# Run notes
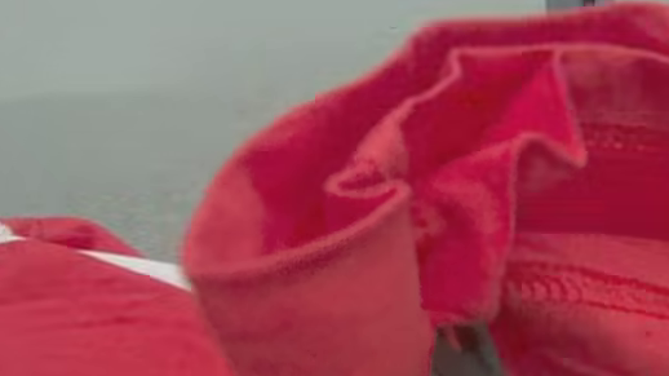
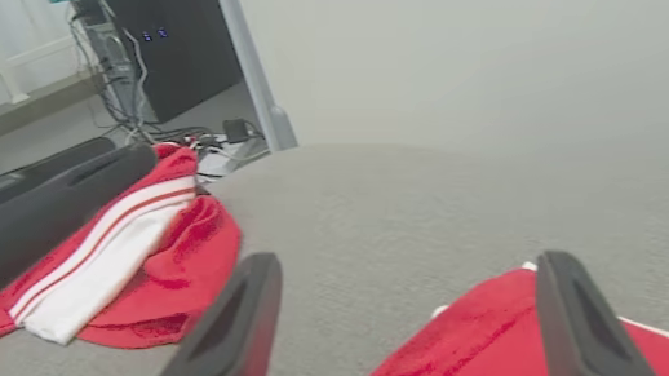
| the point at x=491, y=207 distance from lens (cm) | 40.3 |
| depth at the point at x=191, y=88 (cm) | 234.0 |
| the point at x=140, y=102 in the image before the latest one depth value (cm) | 44.1 |
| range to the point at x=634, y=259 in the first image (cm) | 11.9 |
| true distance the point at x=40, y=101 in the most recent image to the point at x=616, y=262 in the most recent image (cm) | 297.2 |
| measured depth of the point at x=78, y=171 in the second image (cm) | 25.5 |
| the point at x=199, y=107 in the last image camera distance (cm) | 233.5 |
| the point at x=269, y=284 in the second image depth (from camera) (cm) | 10.1 |
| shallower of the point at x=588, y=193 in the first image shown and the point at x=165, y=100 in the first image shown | point at x=588, y=193 in the first image shown |
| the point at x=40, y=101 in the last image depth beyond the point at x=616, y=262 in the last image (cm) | 258.7 |
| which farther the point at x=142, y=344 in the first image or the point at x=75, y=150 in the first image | point at x=75, y=150 in the first image |
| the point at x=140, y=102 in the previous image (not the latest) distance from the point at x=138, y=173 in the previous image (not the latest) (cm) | 11.7 |
